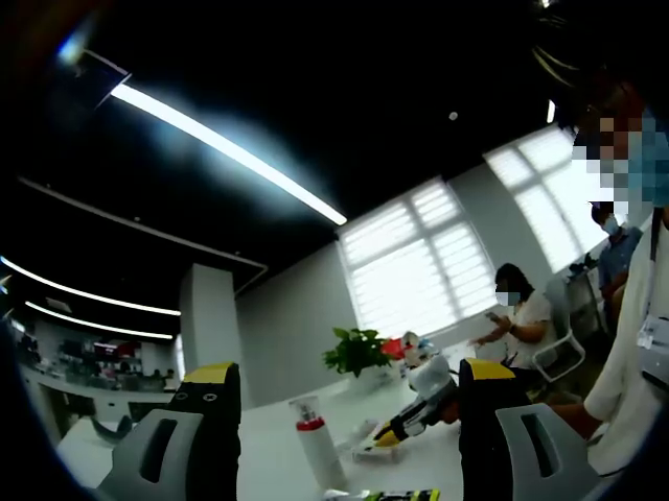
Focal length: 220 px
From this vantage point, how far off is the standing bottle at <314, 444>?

~0.23 m

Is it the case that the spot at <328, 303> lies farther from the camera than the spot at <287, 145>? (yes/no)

Yes

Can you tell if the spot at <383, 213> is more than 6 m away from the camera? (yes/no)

No

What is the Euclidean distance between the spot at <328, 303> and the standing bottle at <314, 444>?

~2.74 m

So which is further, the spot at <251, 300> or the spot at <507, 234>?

The spot at <251, 300>

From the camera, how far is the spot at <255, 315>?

~3.63 m

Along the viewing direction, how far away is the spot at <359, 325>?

~2.66 m

